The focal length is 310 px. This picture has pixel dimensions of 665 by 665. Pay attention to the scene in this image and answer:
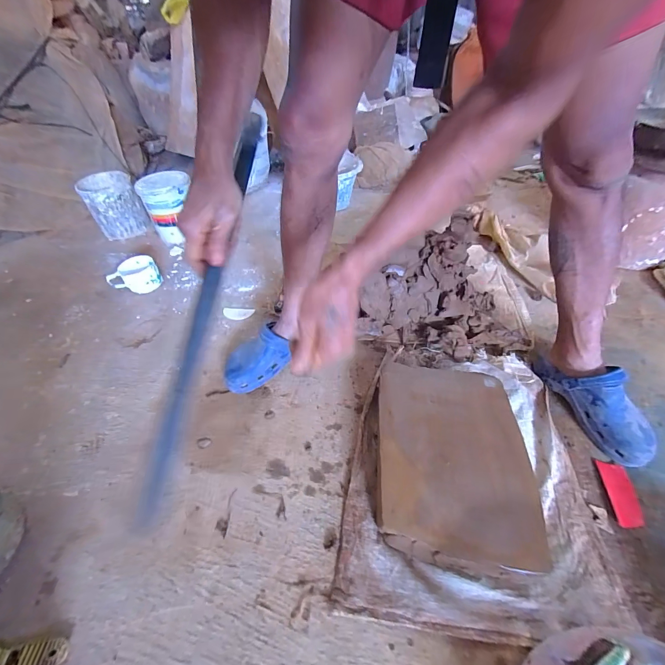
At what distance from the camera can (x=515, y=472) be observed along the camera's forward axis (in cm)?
52.2

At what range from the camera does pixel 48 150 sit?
110.4 cm

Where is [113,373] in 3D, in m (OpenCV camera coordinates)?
(-0.515, 0.097, 0.739)

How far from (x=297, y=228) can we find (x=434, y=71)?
29.4 centimetres

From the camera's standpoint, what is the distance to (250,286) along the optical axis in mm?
939

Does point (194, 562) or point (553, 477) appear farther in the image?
point (553, 477)

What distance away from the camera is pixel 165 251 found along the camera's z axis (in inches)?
43.31

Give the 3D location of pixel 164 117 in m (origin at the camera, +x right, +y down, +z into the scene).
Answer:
(-0.860, -1.101, 1.608)

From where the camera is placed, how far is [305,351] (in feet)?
1.157

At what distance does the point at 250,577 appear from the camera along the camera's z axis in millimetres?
488

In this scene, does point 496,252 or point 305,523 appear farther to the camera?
point 496,252

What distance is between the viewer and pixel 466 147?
0.291 meters

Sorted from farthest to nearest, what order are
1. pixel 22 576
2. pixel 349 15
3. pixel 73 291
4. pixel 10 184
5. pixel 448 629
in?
pixel 10 184 → pixel 73 291 → pixel 22 576 → pixel 448 629 → pixel 349 15

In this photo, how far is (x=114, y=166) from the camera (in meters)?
1.292

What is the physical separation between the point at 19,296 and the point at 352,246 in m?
1.122

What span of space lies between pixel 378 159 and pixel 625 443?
1263 mm

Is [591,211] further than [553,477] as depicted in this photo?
No

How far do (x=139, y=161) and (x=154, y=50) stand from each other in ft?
1.925

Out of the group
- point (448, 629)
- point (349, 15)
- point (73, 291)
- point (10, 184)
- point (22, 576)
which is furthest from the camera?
point (10, 184)

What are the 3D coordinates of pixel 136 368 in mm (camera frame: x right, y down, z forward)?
(-462, 84, 741)

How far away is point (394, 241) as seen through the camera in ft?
1.079

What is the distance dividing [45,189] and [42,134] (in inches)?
7.18

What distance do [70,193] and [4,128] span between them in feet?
0.863
